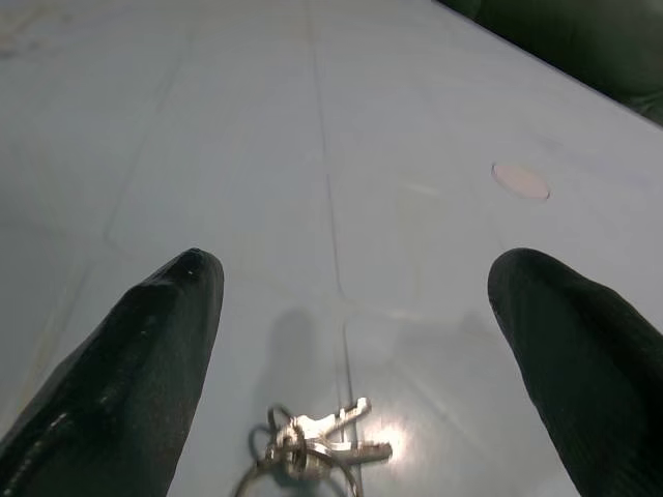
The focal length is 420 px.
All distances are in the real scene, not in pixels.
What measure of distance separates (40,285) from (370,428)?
129mm

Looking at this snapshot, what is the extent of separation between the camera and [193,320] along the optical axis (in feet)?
0.261

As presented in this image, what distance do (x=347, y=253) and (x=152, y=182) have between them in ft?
0.328

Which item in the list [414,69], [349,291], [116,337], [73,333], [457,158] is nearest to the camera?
[116,337]

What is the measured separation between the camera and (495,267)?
0.104 metres

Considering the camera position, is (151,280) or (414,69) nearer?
(151,280)

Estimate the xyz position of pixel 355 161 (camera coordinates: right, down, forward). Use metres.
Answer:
(0.017, -0.052, 0.268)

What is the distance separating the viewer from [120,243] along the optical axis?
0.173 metres

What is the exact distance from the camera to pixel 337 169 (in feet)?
0.838

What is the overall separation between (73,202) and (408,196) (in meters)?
0.177

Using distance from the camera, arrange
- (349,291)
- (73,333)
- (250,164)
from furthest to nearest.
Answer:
1. (250,164)
2. (349,291)
3. (73,333)

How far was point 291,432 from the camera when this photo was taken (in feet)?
0.457

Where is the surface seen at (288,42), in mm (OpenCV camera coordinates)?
(-36, -176, 370)

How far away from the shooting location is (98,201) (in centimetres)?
18.5

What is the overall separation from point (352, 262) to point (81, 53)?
21.6 centimetres

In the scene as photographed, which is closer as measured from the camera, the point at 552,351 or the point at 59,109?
the point at 552,351

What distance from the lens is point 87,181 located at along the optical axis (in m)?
0.191

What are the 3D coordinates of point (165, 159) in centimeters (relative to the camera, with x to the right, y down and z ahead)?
(-8.4, -4.2, 21.6)

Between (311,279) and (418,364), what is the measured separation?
0.192 ft

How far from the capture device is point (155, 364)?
6.3cm

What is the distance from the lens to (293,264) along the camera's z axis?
0.632 feet

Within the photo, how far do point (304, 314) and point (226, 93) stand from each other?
6.91 inches

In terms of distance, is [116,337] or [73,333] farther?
[73,333]
